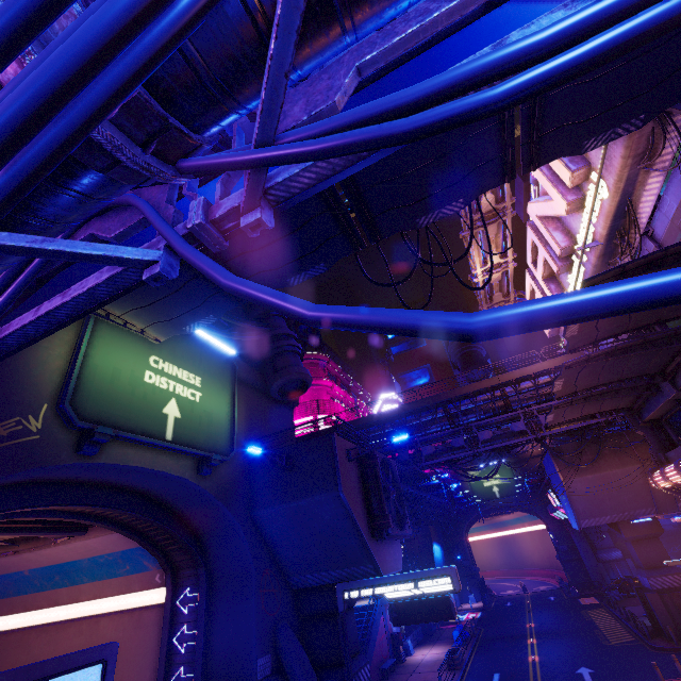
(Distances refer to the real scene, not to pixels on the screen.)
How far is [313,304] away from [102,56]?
1348 millimetres

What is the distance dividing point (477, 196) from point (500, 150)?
1.18 meters

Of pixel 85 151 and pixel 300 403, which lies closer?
pixel 85 151

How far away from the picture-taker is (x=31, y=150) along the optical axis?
1.58m

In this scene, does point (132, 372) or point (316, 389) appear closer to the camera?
point (132, 372)

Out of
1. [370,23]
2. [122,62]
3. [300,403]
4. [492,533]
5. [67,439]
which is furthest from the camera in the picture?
[492,533]

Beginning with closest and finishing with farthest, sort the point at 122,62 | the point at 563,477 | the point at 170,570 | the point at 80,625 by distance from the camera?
1. the point at 122,62
2. the point at 170,570
3. the point at 80,625
4. the point at 563,477

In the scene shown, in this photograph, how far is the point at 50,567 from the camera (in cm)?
1856

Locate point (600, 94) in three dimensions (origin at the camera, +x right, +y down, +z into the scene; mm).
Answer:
(5689, -5386, 7445)

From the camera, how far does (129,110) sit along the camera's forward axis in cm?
233

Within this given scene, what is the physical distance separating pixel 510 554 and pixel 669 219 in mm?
86405

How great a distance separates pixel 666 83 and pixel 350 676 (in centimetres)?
2092

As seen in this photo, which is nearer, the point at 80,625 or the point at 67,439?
the point at 67,439

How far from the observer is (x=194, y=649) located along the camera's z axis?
15.2 metres

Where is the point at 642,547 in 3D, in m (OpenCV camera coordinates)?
(24.03, 16.49, 27.12)

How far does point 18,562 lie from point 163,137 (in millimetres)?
25893

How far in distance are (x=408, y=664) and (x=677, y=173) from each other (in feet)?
123

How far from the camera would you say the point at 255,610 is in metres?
14.9

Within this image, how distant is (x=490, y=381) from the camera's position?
28.9 meters

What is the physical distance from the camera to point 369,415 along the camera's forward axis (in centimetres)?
3209

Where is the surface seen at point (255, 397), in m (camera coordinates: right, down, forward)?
(-5.12, 3.45, 20.61)

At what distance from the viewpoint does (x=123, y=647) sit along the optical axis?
1706 centimetres

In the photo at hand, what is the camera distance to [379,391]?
237ft
